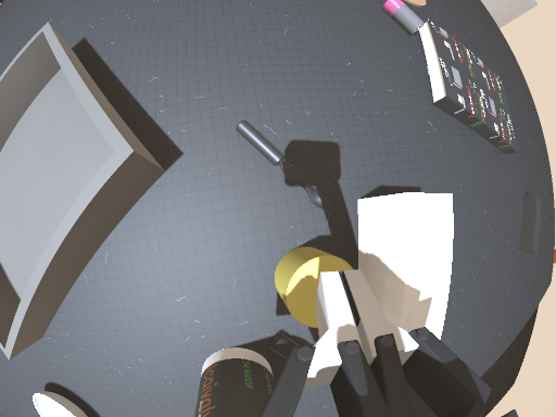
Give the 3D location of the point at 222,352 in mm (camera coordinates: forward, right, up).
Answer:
(144, -41, -106)

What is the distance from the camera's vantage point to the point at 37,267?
7.7 cm

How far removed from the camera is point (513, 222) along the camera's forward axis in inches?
8.88

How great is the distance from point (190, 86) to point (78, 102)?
104mm

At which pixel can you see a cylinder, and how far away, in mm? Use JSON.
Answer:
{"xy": [304, 280], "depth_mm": 118}

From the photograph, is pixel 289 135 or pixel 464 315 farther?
pixel 464 315

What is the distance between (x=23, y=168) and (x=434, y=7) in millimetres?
603

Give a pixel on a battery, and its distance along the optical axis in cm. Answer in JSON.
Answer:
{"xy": [403, 15], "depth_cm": 17.5}

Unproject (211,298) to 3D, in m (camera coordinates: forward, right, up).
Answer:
(0.148, -0.047, -0.063)

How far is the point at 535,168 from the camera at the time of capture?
0.263 meters

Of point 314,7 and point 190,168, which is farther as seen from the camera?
point 314,7

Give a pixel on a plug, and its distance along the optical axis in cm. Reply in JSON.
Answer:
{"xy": [281, 344], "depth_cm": 14.4}

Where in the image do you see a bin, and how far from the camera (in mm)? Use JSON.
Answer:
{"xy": [58, 182], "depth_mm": 124}

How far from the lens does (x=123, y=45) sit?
13.8 cm

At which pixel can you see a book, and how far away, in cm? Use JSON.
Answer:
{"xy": [466, 88], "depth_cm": 18.0}

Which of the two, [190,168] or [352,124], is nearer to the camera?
[190,168]

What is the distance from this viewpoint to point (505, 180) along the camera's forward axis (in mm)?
222

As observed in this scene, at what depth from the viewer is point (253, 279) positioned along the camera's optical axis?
154mm

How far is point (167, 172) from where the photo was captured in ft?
0.478

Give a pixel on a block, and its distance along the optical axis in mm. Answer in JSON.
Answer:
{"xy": [407, 256], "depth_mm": 114}

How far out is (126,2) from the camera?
0.136m

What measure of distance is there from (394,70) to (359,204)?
152mm

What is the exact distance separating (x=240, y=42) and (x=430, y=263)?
0.218m
